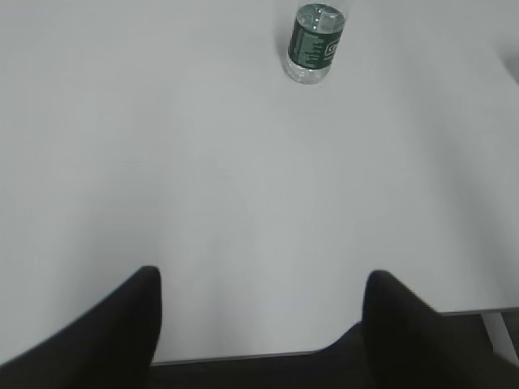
[INFO] measured fingertip distance to the bottle at <315, 42>: 39.6cm
